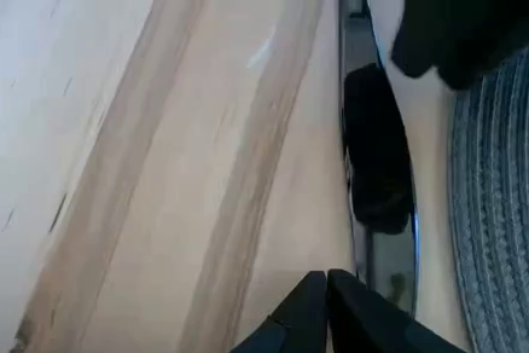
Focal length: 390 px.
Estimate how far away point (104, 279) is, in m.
0.10
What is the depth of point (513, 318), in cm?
10.5
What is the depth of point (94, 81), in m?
0.12
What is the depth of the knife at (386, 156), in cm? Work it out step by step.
Actual span ≈ 1.9 cm
Edge pixels: (345, 161), (409, 154)
Span in the image = sqrt((409 - 345)^2 + (161 - 154)^2) = 64 px
Distance from the camera = focal length * actual span / span in the image = 390 * 1.9 / 64 = 11.6 cm
